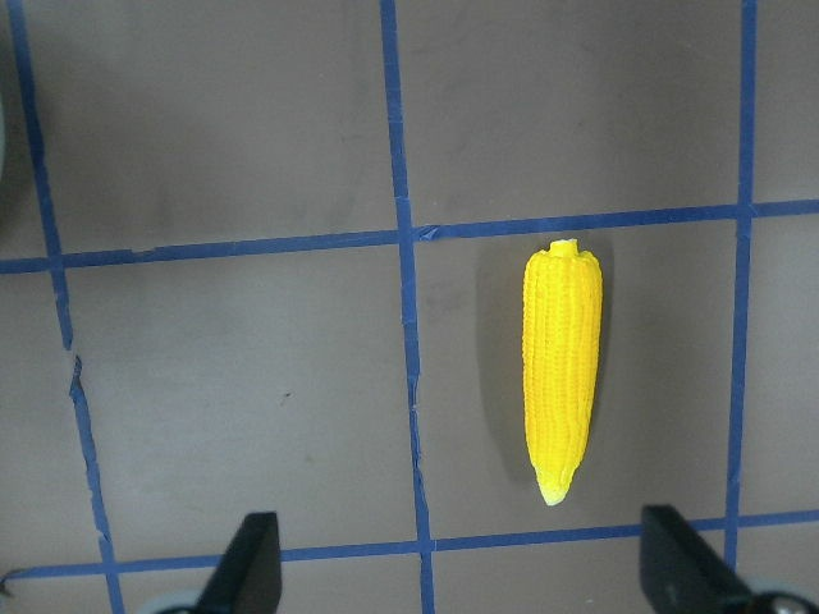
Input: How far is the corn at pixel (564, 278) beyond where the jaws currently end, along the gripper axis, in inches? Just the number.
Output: 8.8
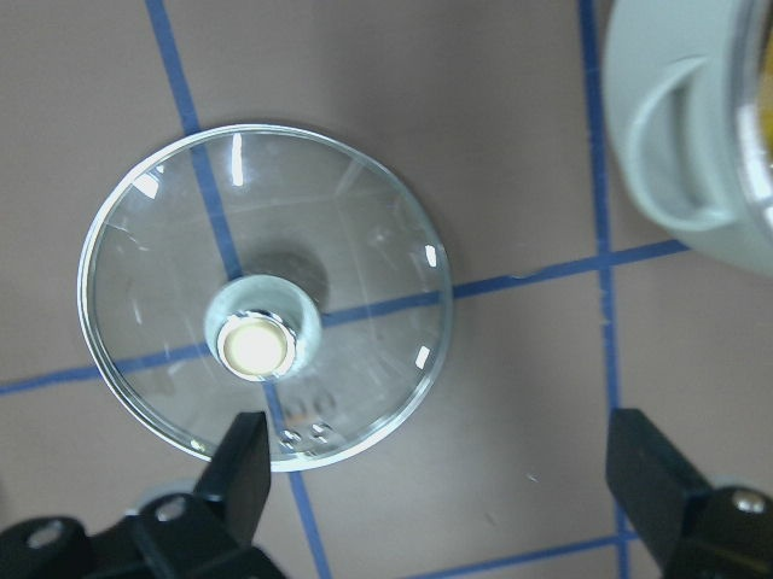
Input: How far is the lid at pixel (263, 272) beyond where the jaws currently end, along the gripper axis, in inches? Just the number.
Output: 8.1
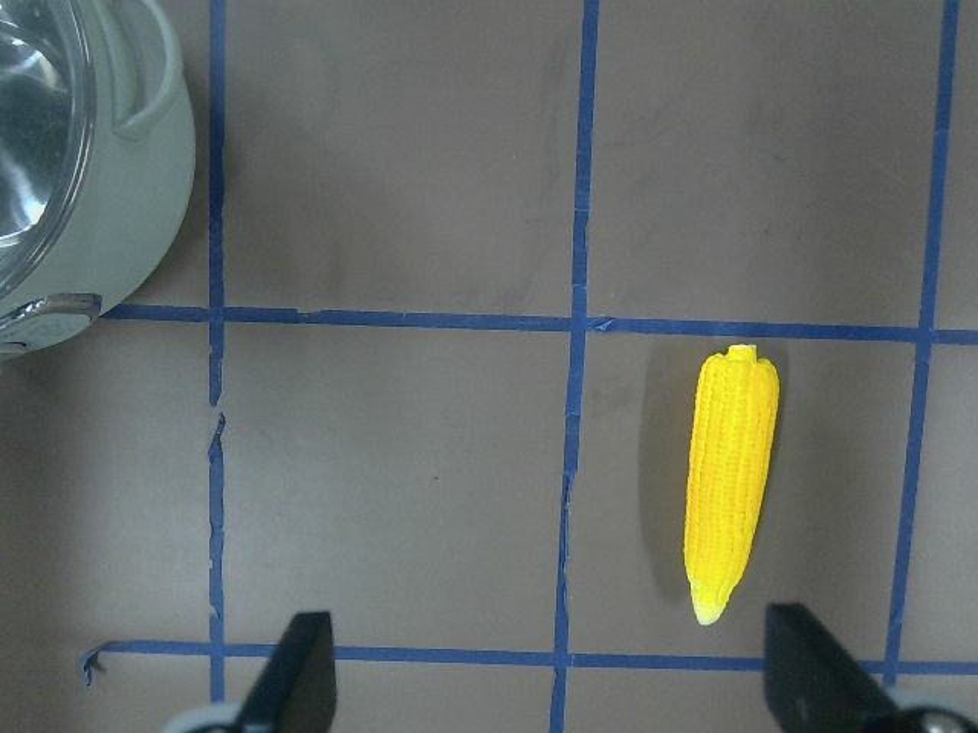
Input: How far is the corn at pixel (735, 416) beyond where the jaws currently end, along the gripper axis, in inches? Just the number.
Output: 11.3
